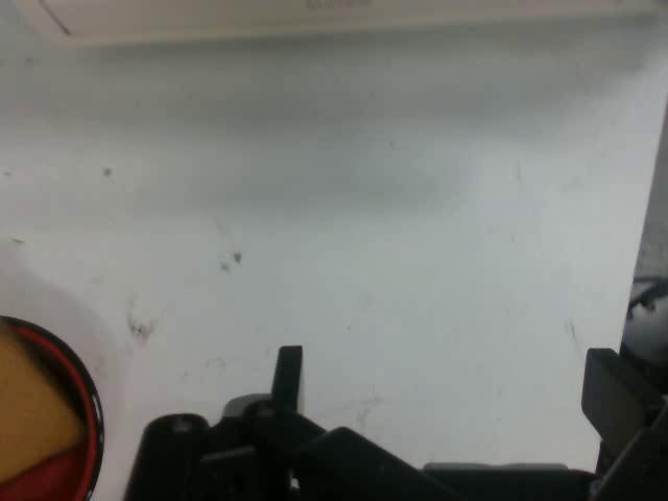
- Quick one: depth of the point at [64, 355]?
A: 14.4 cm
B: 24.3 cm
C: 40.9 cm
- C
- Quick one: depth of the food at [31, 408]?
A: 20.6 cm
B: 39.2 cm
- B
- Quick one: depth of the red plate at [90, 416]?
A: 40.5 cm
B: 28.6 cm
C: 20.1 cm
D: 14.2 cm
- A
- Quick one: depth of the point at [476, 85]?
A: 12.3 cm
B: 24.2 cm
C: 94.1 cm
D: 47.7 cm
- D
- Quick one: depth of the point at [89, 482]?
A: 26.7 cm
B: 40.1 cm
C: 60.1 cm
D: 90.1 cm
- B
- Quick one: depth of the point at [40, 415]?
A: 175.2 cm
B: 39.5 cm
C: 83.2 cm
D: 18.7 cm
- B
